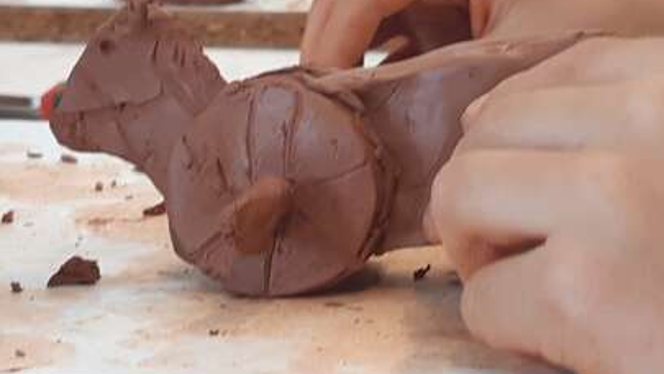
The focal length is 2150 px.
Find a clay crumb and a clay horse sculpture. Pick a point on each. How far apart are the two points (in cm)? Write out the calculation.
Clay crumb: pixel (76, 273), depth ≈ 65.7 cm
Clay horse sculpture: pixel (277, 148), depth ≈ 65.1 cm
Difference in the image plane ≈ 7.2 cm
Depth difference = 65.7 - 65.1 = 0.6 cm
Total distance = √(difference in the image plane² + depth difference²) = √(7.2² + 0.6²) = 7.2 cm
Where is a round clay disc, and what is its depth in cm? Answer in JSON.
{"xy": [299, 166], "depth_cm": 65.0}
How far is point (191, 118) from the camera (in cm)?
67.4
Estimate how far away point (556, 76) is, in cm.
58.5
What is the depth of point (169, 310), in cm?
63.7
